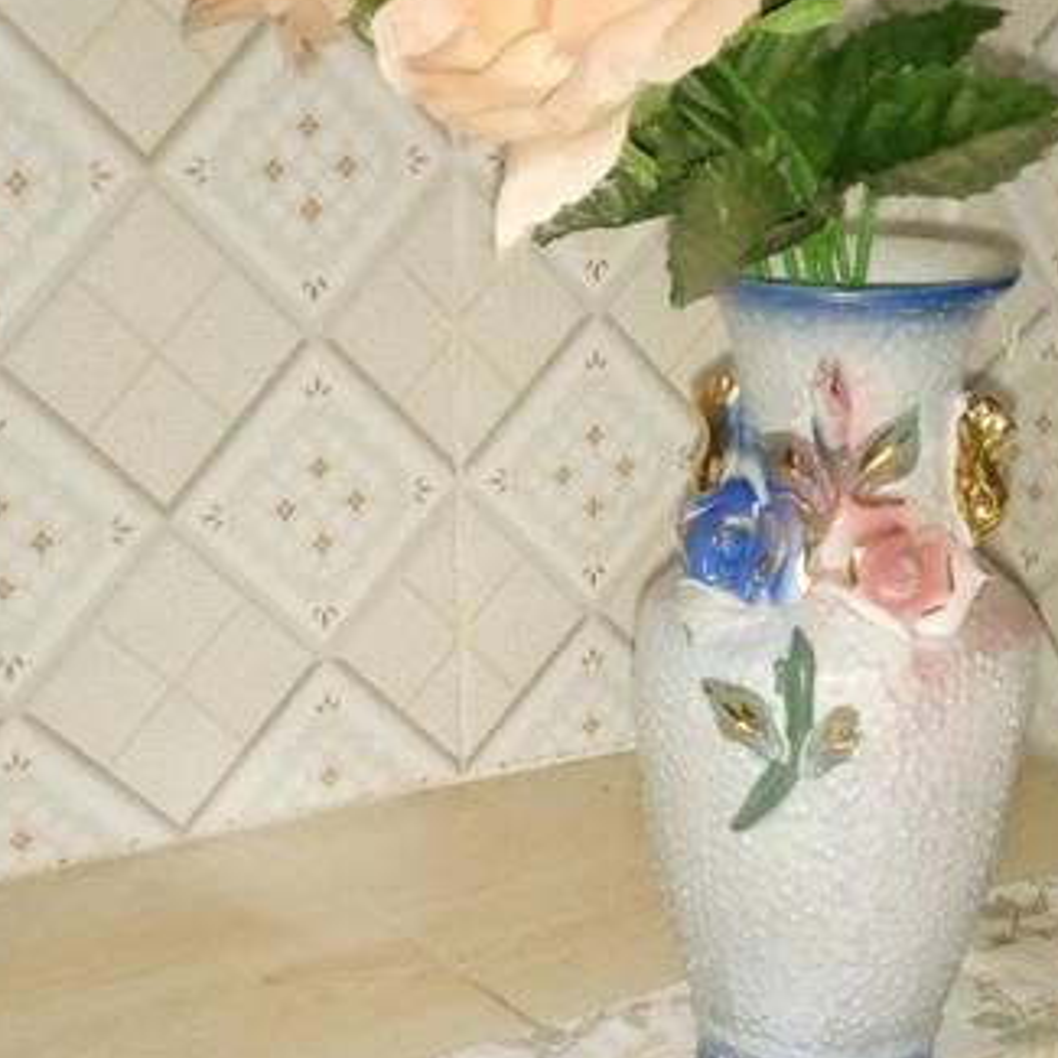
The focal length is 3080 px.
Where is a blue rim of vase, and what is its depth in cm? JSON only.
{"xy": [874, 294], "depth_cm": 79.1}
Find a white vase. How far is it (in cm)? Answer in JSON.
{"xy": [831, 708], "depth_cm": 80.7}
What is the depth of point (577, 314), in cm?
115.2
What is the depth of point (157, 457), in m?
1.071
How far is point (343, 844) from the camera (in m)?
1.124
